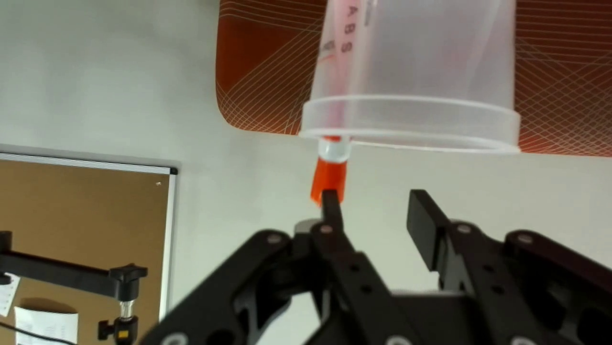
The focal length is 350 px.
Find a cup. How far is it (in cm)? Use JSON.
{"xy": [430, 71], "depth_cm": 11.2}
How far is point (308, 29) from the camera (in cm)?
80.6
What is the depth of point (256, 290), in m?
0.100
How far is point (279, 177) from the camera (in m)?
1.038
